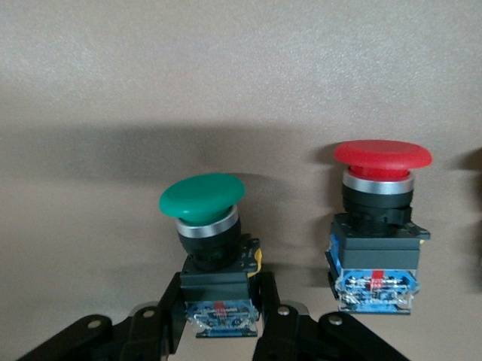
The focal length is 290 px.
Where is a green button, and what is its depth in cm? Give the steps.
Position in the image: (201, 199)
Edge pixels: (161, 210), (244, 189)
Apparent size = √((244 - 161)² + (210 - 189)²) = 86 px
Actual size ≈ 3.6 cm
Distance from the camera = focal length · actual size / apparent size = 290 · 3.6 / 86 = 12.1 cm
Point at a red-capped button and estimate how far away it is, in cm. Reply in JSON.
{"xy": [375, 159], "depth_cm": 10.9}
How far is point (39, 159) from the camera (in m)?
0.152
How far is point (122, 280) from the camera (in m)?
0.166
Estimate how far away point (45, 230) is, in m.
0.162
